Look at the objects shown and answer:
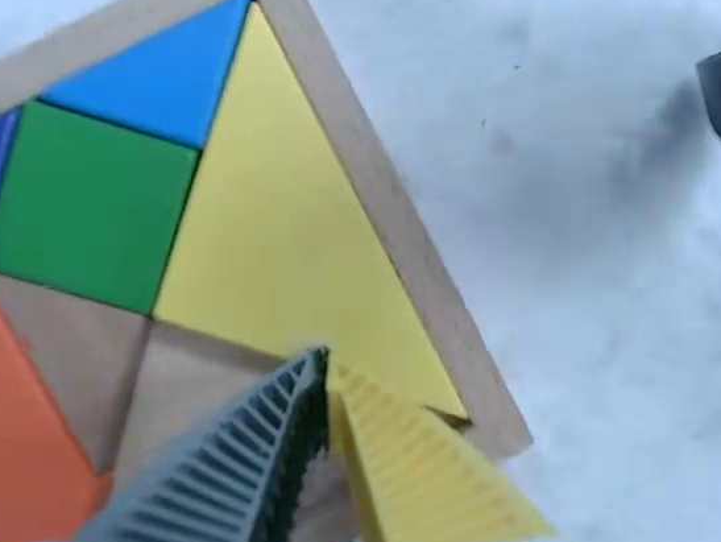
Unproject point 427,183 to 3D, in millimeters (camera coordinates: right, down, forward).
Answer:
(16, -21, 141)

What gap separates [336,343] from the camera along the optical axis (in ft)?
0.439

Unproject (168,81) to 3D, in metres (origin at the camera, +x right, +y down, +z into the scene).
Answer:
(-0.042, -0.041, 0.130)

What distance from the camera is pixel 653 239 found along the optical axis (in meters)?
0.143

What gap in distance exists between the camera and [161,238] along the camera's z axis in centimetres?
13.0

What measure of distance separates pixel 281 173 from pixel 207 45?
0.105 ft

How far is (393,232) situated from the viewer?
135 millimetres

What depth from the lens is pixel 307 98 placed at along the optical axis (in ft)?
0.436

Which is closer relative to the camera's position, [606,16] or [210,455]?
[210,455]

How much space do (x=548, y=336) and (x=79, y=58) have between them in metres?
0.122

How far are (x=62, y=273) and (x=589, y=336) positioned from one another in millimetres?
120

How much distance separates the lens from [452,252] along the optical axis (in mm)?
141

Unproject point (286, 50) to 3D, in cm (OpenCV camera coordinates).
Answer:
(-1.6, -4.9, 13.3)

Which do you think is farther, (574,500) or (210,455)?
(574,500)

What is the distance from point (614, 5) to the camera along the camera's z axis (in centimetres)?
14.4

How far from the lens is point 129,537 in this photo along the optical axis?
0.080 meters

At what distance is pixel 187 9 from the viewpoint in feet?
0.428

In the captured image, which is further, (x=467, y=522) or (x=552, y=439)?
(x=552, y=439)

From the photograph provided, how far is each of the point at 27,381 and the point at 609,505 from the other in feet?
0.439

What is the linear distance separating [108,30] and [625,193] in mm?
123

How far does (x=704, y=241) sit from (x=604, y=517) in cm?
7.0
